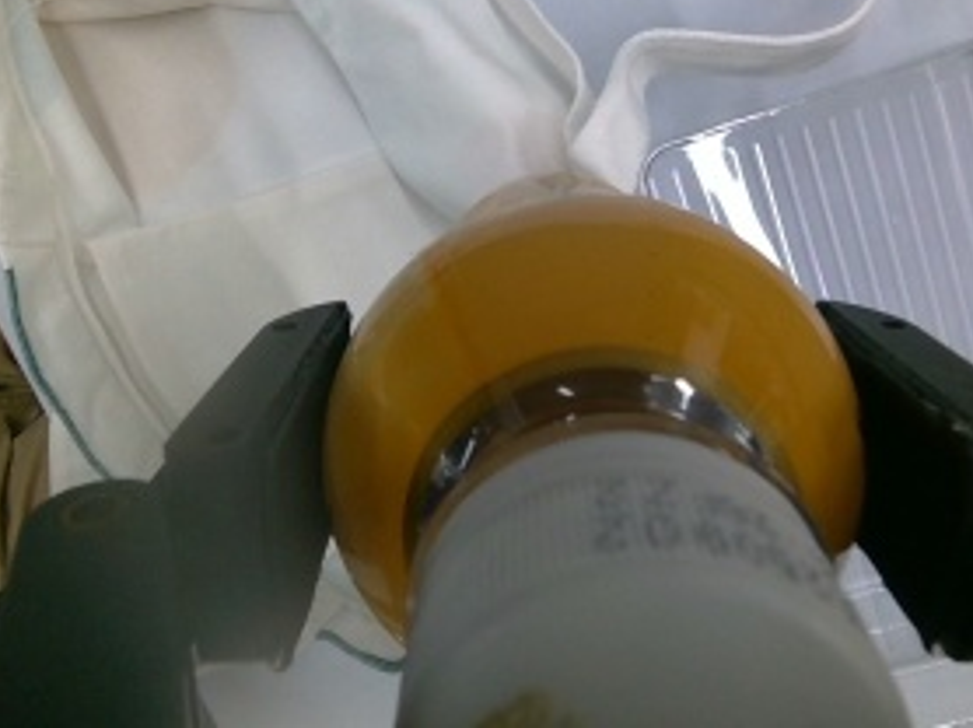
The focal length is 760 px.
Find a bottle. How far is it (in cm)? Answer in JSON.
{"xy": [596, 442], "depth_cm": 6.5}
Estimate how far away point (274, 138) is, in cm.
31.1
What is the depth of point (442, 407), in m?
0.075
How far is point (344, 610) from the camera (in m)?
0.352
